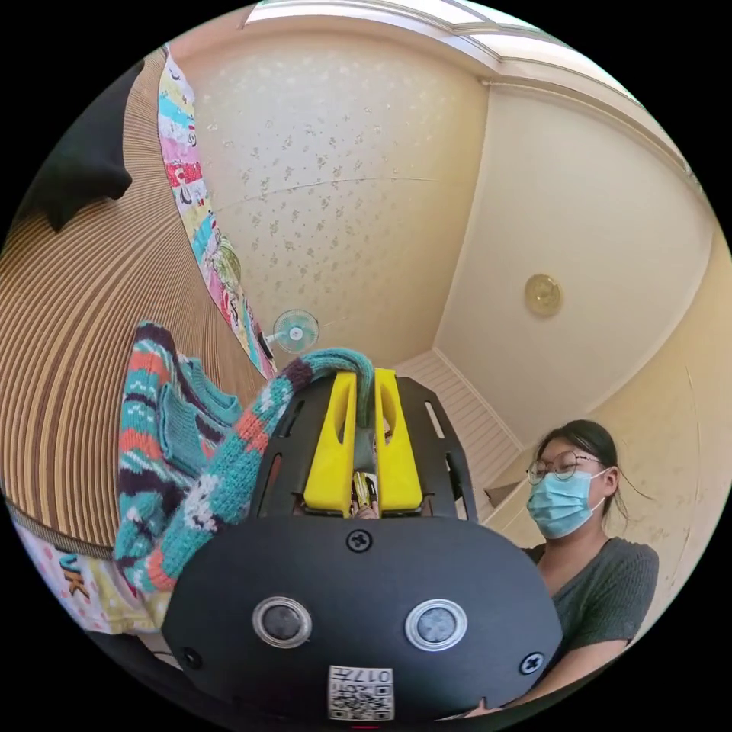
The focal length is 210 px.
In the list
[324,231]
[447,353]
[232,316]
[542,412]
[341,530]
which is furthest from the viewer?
[447,353]

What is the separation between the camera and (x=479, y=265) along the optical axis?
2.502m

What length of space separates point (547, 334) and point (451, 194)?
6.711 feet

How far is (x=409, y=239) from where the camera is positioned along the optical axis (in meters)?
2.176

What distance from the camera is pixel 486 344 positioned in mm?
2992

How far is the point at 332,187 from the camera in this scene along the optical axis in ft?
4.631

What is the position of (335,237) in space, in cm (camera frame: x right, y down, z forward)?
(-32.1, -130.5, 180.5)

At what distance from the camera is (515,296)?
7.423ft

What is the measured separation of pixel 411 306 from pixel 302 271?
5.536ft

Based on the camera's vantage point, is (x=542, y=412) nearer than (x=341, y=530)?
No

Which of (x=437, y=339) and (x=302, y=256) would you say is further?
(x=437, y=339)

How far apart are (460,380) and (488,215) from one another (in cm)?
278.2

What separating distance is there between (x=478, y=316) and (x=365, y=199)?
224.6cm

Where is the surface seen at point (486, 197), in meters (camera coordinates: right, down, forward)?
(1.464, -2.191, 1.885)

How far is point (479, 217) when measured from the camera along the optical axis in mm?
2127

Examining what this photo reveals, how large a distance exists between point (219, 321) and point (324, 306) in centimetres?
159.7

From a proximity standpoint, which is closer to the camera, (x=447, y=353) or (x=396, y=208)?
(x=396, y=208)

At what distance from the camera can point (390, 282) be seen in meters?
2.528

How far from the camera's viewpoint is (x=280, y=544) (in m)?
0.045

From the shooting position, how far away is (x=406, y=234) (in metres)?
2.108

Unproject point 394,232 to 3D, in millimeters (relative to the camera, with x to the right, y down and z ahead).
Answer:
(273, -1536, 2028)

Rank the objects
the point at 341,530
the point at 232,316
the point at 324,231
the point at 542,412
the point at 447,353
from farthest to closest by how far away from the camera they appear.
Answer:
the point at 447,353 → the point at 542,412 → the point at 324,231 → the point at 232,316 → the point at 341,530

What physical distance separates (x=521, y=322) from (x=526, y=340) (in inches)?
10.07
